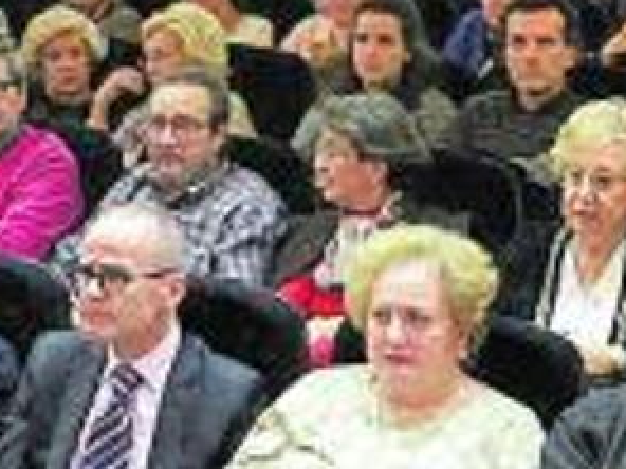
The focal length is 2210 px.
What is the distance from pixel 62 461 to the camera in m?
3.47

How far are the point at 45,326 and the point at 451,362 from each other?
3.30ft

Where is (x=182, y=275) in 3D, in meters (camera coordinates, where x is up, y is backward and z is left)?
(-0.07, -3.52, 0.21)

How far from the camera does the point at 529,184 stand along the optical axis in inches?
182

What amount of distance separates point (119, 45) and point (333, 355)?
2.81 meters

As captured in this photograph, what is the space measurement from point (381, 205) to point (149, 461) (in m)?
1.09

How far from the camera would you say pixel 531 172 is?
4.78 meters

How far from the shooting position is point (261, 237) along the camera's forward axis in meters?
4.53

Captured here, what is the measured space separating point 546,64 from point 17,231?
123 centimetres

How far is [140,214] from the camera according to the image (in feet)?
11.4

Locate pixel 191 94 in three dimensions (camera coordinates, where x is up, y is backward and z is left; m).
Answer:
(0.29, -4.57, 0.25)

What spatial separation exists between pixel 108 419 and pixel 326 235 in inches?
41.0

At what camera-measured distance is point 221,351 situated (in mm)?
3655

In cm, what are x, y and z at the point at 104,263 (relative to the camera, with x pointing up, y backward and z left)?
(-4, -341, 32)

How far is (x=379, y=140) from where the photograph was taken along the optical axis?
427 cm

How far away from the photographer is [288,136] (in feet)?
18.8

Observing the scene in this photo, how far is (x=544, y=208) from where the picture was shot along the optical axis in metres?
4.58
